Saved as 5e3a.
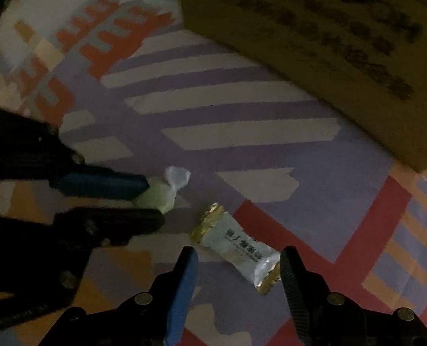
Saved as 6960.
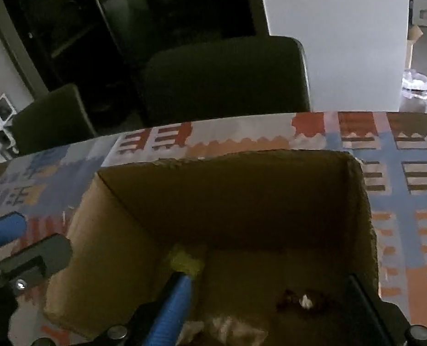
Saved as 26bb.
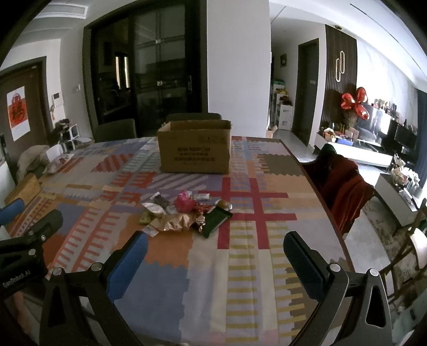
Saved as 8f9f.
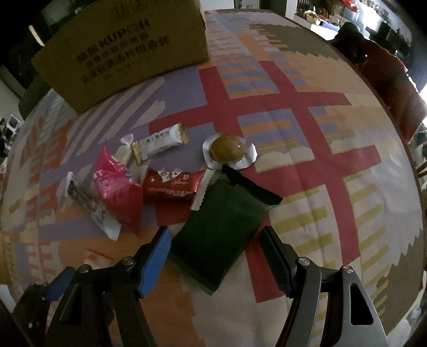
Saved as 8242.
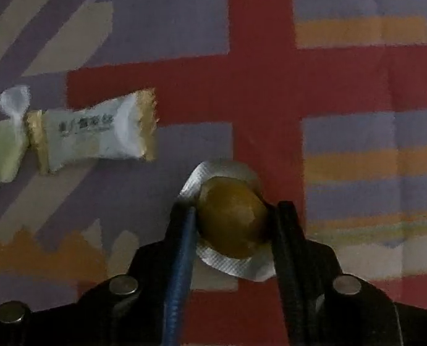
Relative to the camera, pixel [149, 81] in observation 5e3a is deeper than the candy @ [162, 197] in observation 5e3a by 4.9 centimeters.
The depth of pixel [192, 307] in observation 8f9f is 10.8 centimeters.
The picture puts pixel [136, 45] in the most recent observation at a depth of 14.0 centimeters.
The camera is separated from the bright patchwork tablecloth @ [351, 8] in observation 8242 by 12.5 centimeters.
